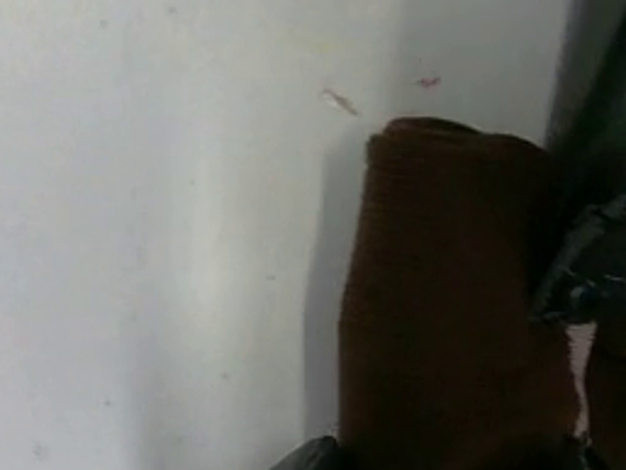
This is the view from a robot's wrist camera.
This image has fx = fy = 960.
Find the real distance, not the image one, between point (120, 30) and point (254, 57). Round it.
Roughly 2 cm
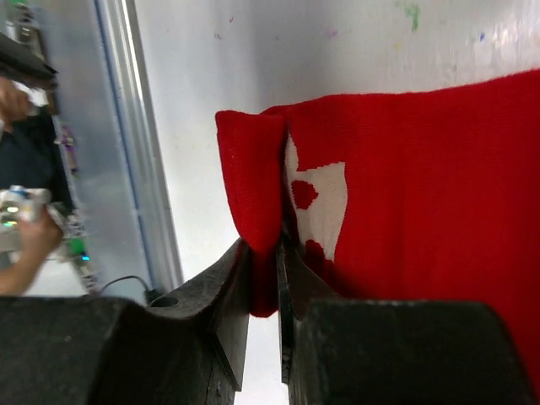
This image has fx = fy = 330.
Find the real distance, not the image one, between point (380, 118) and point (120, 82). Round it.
Roughly 27 cm
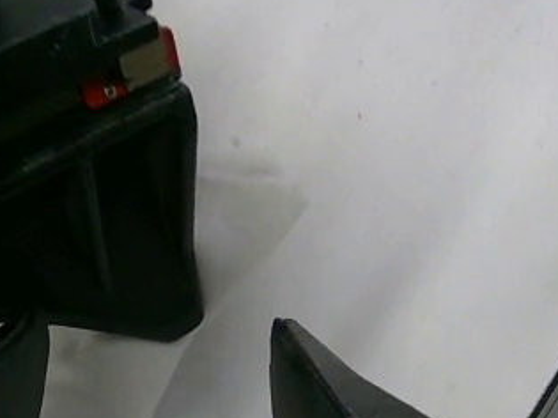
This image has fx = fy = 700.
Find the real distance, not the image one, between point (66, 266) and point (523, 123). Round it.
Roughly 18 cm
